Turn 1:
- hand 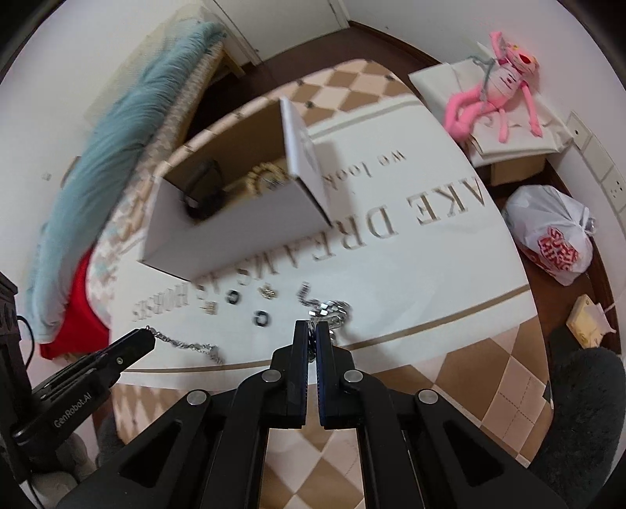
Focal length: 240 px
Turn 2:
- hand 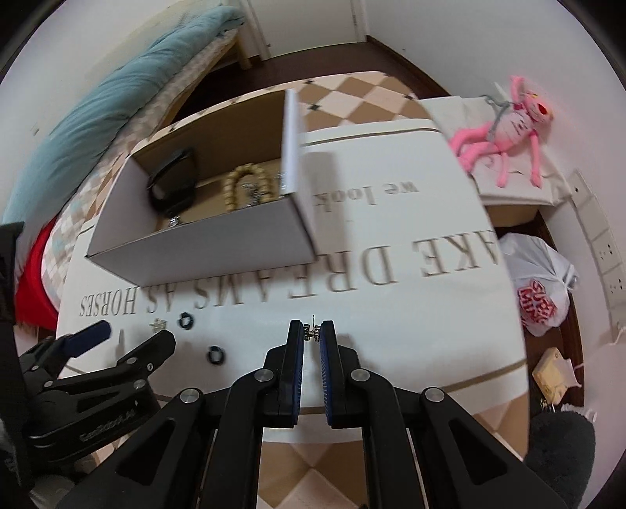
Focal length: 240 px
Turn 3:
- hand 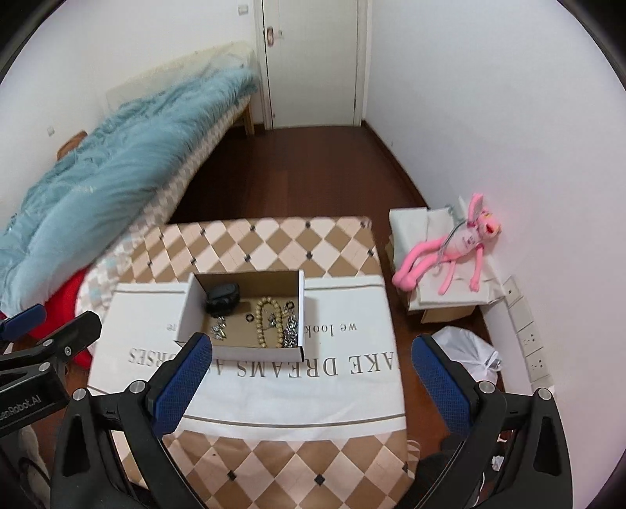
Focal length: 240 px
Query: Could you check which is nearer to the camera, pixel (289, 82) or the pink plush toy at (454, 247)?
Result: Should be the pink plush toy at (454, 247).
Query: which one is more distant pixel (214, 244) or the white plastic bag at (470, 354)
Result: The white plastic bag at (470, 354) is the more distant one.
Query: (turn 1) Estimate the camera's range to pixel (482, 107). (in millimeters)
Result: Depth: 410 mm.
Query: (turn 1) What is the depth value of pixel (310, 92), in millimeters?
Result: Roughly 290 mm.
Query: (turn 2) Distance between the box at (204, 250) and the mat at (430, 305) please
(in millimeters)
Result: ~145 mm
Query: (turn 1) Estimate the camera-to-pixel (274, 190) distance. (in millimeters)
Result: About 147 mm from the camera.
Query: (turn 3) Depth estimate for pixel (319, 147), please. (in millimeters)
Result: Looks like 1715 mm.
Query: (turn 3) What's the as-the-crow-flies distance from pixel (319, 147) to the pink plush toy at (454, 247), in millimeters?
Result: roughly 1377 mm
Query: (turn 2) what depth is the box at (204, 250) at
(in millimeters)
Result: Roughly 139 mm from the viewpoint.
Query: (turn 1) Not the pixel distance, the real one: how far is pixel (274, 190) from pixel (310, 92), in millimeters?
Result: They're about 254 mm apart.
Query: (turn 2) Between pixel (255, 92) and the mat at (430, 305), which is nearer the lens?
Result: Pretty sure it's the mat at (430, 305).
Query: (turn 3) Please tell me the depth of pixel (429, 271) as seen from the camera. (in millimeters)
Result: The camera is 730 mm from pixel (429, 271).
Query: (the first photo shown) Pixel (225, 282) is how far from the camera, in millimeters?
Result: The depth is 230 mm.
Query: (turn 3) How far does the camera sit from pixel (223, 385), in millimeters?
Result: I'd say 311 mm.
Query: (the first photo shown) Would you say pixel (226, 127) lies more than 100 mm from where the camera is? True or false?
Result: true
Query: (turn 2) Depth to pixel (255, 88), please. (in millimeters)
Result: Looks like 1223 mm.
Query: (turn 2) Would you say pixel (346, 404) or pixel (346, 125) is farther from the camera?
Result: Pixel (346, 125) is farther.
